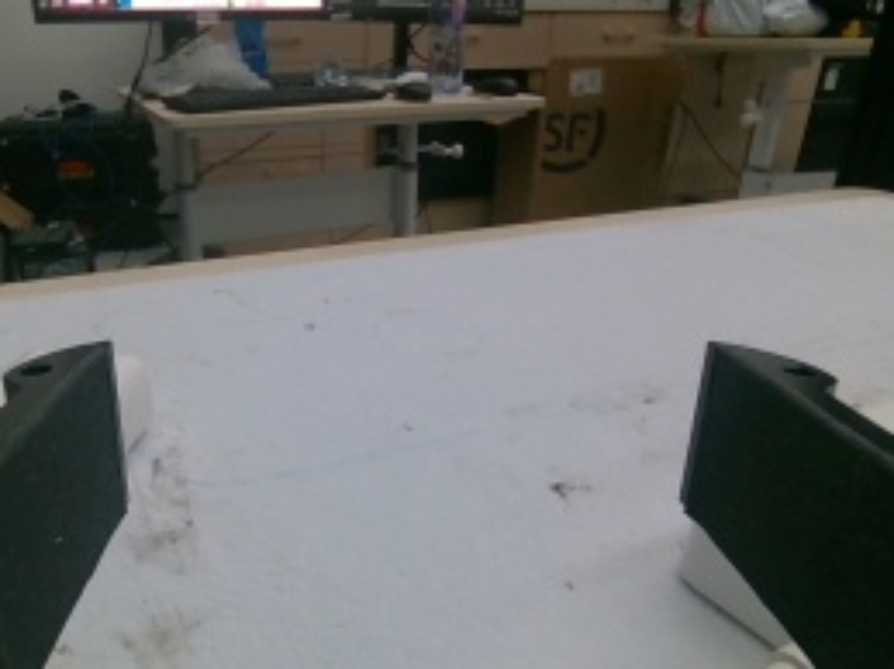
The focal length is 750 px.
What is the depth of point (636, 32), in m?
2.53
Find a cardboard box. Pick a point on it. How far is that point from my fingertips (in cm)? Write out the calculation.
Where the fingertips would meet: pixel (405, 392), depth ≈ 11.2 cm
Cardboard box: pixel (578, 156), depth ≈ 260.1 cm
Ahead = object depth - fingertip depth = 260.1 - 11.2 = 248.9 cm
Right of the fingertips ≈ 82.2 cm
Down from the fingertips ≈ -77.9 cm
Distance = √(ahead² + right² + down²) = √(248.9² + 82.2² + (-77.9)²) = 273.5 cm
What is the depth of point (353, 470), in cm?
24.1
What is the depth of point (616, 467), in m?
0.24
